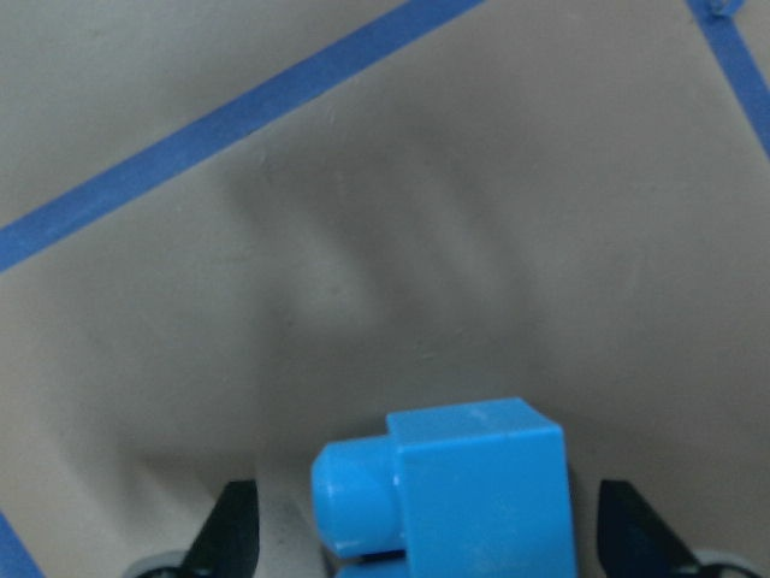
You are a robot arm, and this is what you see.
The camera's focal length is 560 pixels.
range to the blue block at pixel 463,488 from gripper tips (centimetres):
4
